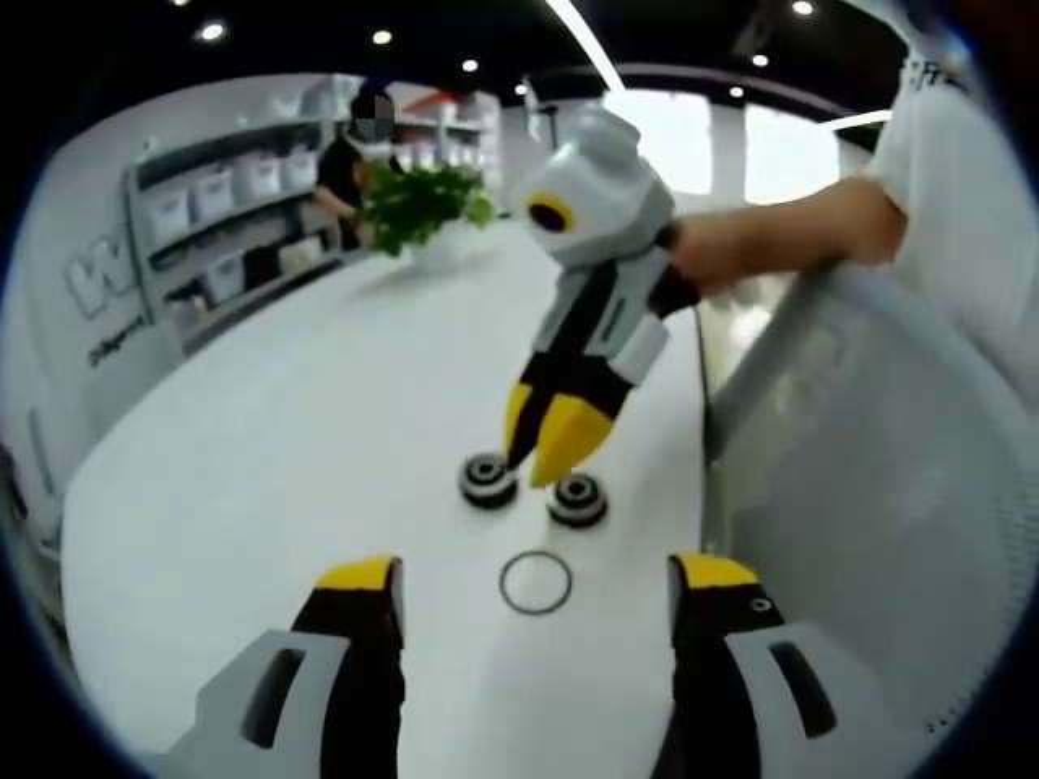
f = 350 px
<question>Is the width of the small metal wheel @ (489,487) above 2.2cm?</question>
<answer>Yep</answer>
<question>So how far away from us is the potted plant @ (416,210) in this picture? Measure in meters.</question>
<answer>About 0.679m from the camera.</answer>
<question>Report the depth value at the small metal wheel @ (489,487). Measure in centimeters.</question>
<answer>Maybe 23.3cm.</answer>
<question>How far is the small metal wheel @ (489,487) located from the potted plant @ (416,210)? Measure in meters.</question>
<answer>It's about 0.706m.</answer>
